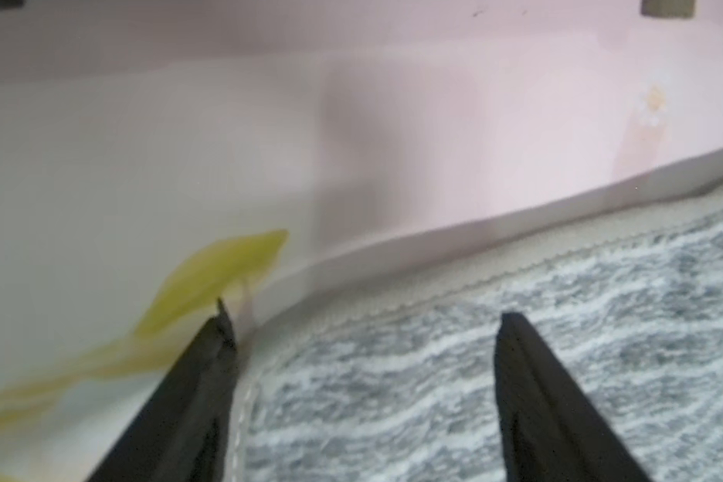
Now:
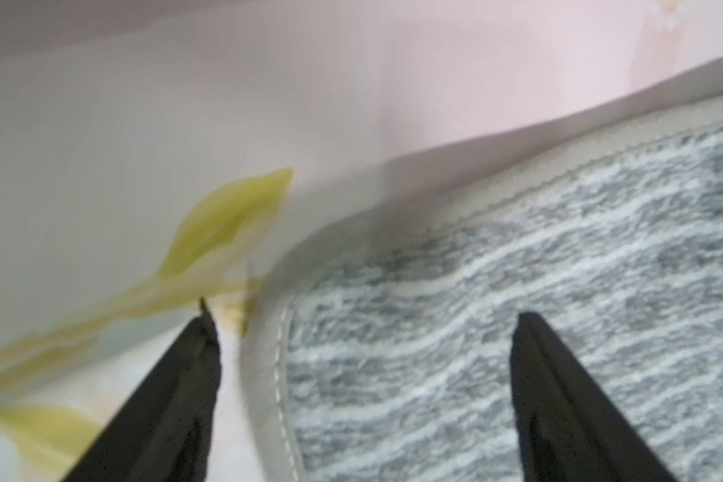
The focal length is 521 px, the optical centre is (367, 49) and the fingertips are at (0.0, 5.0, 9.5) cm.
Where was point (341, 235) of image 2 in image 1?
[318, 309]
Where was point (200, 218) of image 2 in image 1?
[187, 275]
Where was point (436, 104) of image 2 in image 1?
[434, 177]
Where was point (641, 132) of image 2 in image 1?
[618, 227]
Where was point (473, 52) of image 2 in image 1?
[474, 129]
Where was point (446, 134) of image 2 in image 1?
[437, 214]
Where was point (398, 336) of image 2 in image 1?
[363, 414]
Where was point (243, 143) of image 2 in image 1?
[240, 200]
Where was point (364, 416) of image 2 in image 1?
out of view
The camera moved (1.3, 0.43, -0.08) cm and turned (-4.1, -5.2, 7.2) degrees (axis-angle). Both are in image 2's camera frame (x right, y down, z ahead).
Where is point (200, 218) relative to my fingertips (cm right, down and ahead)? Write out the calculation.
Same point in image 1: (187, 275)
Lens distortion: small
Corrected for the turn = (187, 275) rotated by (4.1, 5.2, -7.2) degrees = (268, 244)
Shift in x = 268 - 200 = 68 px
Pixels from centre = 268 - 367 = -99 px
Depth = (focal length × move right - pixels from centre × move ahead) / shift = (521 × 1.3 - (-99) × (-0.08)) / 68 = (677.3 - 7.92) / 68 = 669.38 / 68 = 9.8 cm
Right of the camera ≈ -3.2 cm
Down from the camera ≈ 3.0 cm
Offset = (right, down, depth) - fingertips = (-3.2, 3.0, 9.8) - (0.0, 5.0, 9.5) = (-3.2, -2.0, 0.3) cm
Between the fingers? maybe
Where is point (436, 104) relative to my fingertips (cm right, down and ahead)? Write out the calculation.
Same point in image 1: (434, 177)
Lens distortion: small
Corrected for the turn = (434, 177) rotated by (4.1, 5.2, -7.2) degrees = (495, 128)
Shift in x = 495 - 436 = 59 px
Pixels from centre = 495 - 367 = 128 px
Depth = (focal length × move right - pixels from centre × move ahead) / shift = (521 × 1.3 - 128 × (-0.08)) / 59 = (677.3 - (-10.24)) / 59 = 687.54 / 59 = 11.7 cm
Right of the camera = (x - centre x) × depth / focal length = (436 - 367) × 11.7 / 521 = 1.5 cm
Down from the camera = (y - centre y) × depth / focal length = (104 - 49) × 11.7 / 521 = 1.2 cm
Offset = (right, down, depth) - fingertips = (1.5, 1.2, 11.7) - (0.0, 5.0, 9.5) = (1.5, -3.8, 2.2) cm
Between the fingers? no
